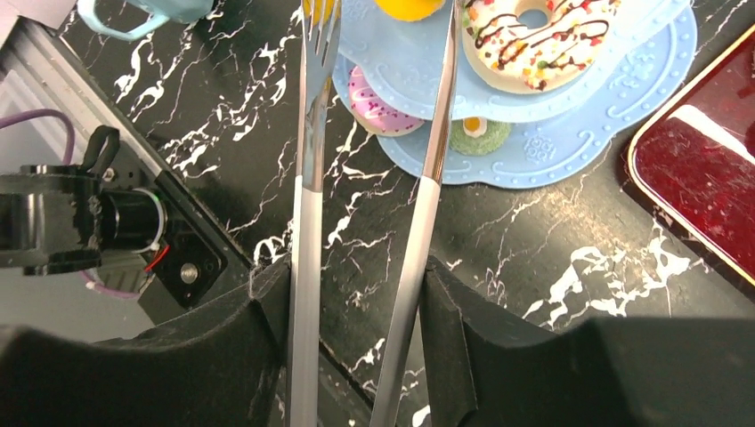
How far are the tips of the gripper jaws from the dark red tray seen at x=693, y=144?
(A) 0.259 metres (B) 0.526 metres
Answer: A
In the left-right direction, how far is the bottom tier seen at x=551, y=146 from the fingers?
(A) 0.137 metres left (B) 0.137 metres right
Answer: B
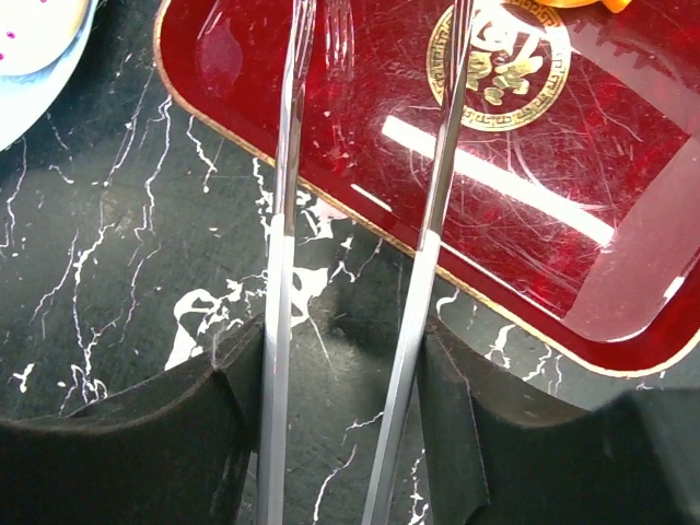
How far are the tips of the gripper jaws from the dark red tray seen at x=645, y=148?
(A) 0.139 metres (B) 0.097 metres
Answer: A
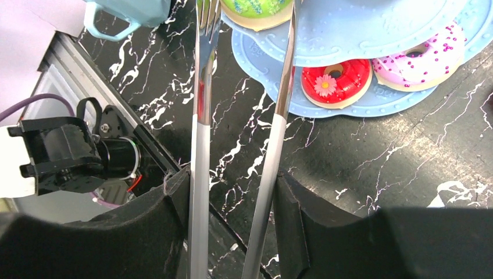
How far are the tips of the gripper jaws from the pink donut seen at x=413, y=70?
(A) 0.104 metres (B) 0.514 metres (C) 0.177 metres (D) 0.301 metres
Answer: C
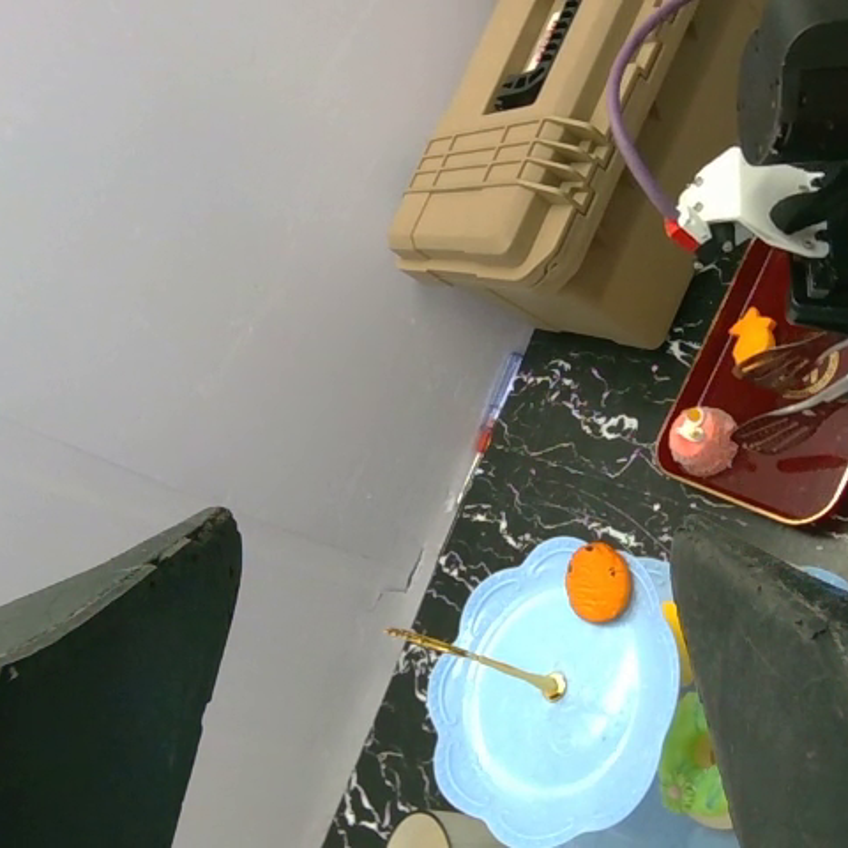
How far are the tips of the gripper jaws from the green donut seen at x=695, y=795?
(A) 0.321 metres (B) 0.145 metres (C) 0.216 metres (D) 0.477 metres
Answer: A
